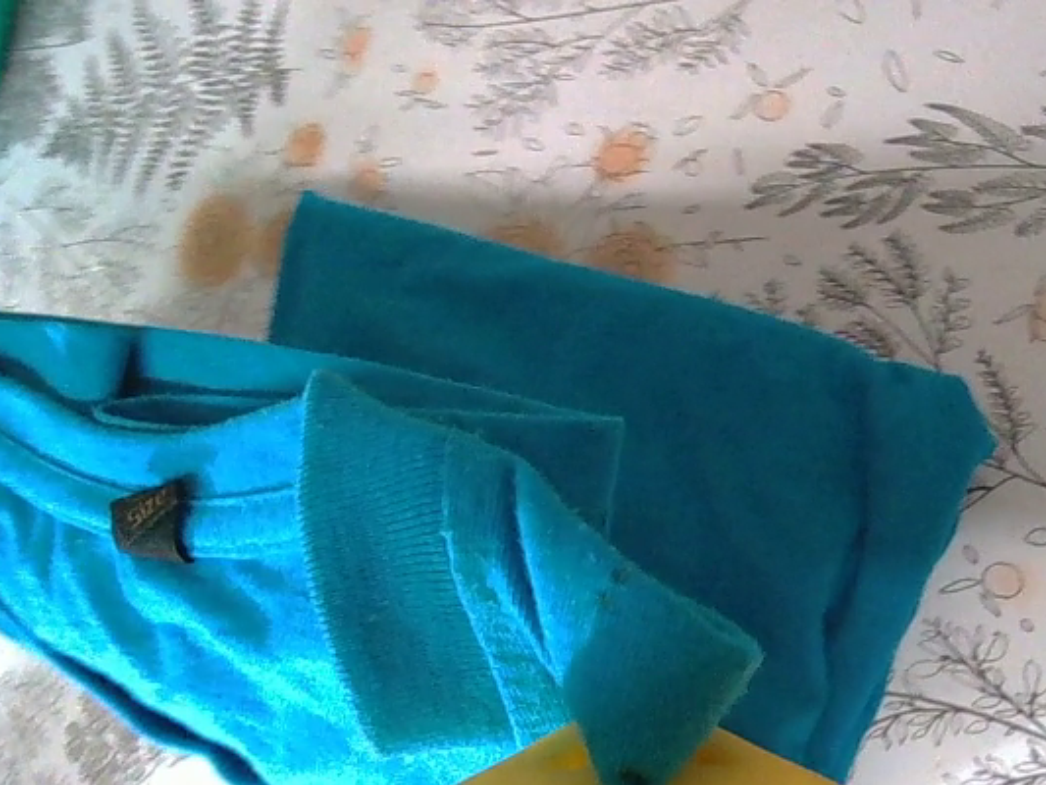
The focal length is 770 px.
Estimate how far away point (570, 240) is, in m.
0.247
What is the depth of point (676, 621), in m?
0.077
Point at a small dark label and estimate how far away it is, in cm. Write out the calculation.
Location: (150, 515)
Edges: (146, 491), (152, 558)
Span in pixels = √((152 − 146)² + (558 − 491)²) = 67 px
Physical span ≈ 1.2 cm
Distance from the camera = focal length × physical span ÷ span in pixels = 770 × 1.2 ÷ 67 = 13.8 cm
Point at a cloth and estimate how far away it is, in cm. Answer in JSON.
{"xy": [393, 540], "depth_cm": 8.8}
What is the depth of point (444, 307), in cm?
23.8
